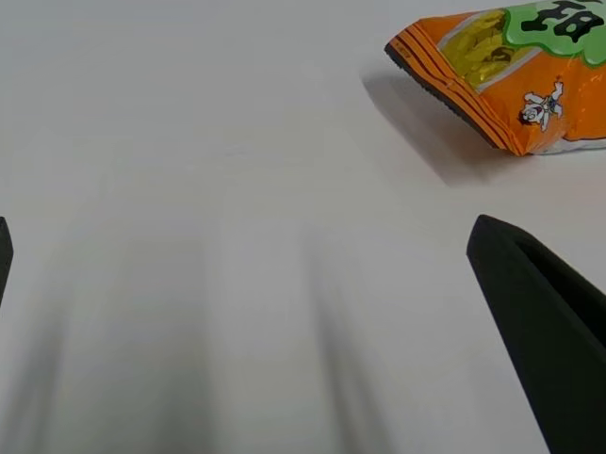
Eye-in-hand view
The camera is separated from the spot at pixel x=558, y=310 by 0.099 metres.
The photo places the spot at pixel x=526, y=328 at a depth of 0.108 metres.
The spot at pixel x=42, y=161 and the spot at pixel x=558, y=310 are 0.282 metres apart.
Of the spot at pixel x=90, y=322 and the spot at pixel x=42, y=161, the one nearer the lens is the spot at pixel x=90, y=322.
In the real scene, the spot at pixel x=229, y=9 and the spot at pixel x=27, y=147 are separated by 0.219 metres, point to point.
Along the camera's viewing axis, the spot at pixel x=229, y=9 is 0.477 metres out.
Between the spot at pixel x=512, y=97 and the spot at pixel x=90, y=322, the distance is 0.208 metres.
